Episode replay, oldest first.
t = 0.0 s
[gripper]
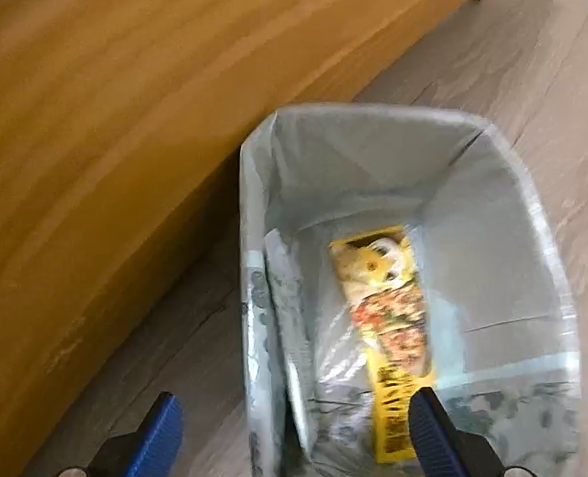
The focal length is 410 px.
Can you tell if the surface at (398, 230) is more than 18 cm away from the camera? Yes
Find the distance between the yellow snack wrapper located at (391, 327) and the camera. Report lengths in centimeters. 39.3
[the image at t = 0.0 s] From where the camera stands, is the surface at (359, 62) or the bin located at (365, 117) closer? bin located at (365, 117)
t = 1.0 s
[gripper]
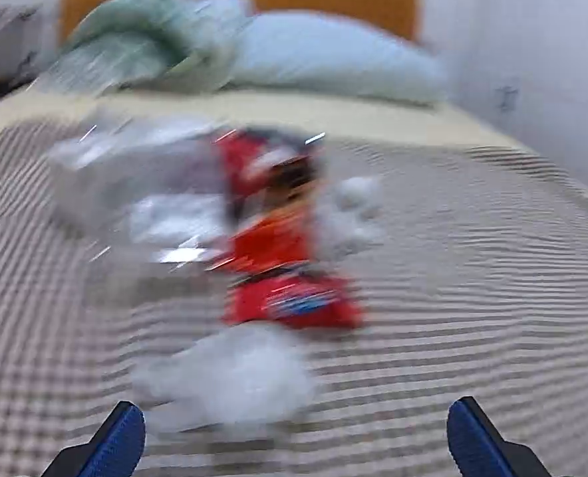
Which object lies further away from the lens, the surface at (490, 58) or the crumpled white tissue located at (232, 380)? surface at (490, 58)
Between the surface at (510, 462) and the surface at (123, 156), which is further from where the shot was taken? surface at (123, 156)
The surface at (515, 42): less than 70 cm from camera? No
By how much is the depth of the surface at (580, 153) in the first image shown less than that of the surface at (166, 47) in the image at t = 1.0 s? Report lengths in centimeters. 37.9
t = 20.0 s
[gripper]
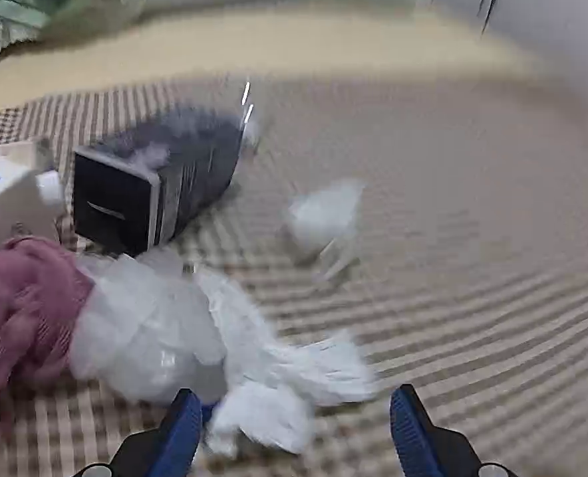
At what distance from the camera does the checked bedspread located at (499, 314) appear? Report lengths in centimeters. 25.0
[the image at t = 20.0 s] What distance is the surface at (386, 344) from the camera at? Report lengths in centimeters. 21.9
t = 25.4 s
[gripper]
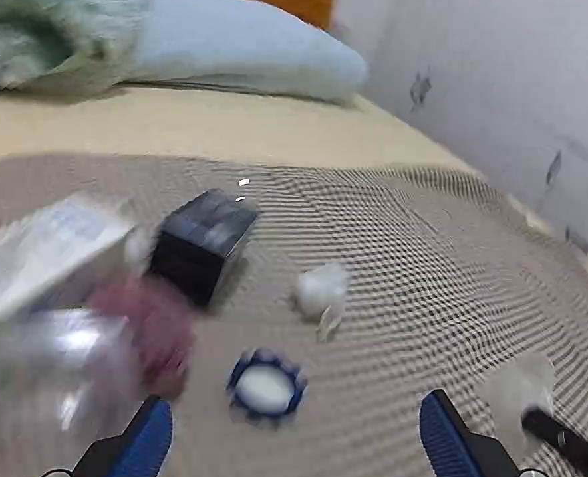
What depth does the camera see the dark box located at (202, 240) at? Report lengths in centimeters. 30.8
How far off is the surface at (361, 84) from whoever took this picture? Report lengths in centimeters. 134.9
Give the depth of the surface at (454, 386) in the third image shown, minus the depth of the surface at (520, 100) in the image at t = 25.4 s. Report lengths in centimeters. -127.4
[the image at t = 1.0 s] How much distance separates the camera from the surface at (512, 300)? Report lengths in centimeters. 38.8
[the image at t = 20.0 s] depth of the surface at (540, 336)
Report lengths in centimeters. 23.9
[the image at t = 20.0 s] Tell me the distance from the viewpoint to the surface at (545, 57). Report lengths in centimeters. 131.6
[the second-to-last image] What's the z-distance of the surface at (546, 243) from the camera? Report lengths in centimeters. 32.3
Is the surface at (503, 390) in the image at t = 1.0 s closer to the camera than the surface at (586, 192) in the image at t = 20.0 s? Yes
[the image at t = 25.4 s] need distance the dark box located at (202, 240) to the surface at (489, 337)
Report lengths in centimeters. 34.4
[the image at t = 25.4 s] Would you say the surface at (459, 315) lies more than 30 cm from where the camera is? Yes
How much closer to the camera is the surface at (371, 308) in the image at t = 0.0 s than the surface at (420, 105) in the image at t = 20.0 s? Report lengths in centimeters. 11.5
